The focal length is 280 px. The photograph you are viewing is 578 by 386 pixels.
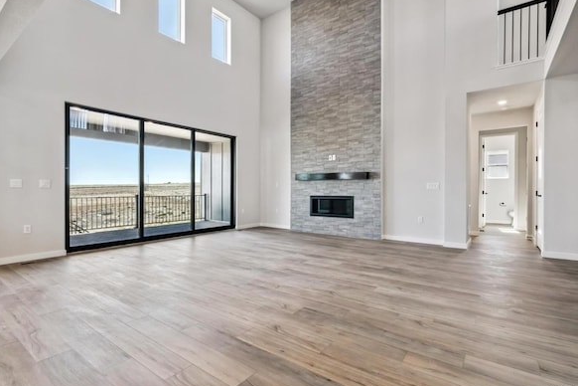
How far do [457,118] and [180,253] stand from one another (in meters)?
5.19

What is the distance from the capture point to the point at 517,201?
699 cm

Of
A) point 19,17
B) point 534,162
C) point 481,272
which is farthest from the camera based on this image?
point 534,162

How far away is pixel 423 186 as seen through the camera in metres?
5.46

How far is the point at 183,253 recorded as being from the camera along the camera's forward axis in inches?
177

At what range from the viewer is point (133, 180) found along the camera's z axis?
5340 mm

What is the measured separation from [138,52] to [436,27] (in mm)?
5599

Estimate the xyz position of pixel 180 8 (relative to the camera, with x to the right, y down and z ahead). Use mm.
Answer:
(-2323, -3944, 6047)

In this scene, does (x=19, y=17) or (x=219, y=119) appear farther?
(x=219, y=119)

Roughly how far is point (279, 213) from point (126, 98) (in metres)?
4.27

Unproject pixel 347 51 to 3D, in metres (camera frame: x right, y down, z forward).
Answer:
(1.30, -3.16, 6.27)

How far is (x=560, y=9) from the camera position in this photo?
10.2 feet

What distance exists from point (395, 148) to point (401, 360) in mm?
4770

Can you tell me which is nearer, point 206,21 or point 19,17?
point 19,17

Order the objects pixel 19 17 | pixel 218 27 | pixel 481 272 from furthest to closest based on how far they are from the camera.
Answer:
pixel 218 27, pixel 481 272, pixel 19 17

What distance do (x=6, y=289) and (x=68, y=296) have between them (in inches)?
33.0

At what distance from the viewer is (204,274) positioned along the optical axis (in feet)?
11.1

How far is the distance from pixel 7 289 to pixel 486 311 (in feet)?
14.9

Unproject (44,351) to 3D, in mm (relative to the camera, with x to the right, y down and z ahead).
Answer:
(-1514, 980, 1782)

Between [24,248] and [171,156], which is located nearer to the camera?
[24,248]

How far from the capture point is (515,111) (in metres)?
6.23

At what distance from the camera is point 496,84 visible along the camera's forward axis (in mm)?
4599

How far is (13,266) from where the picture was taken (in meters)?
3.81
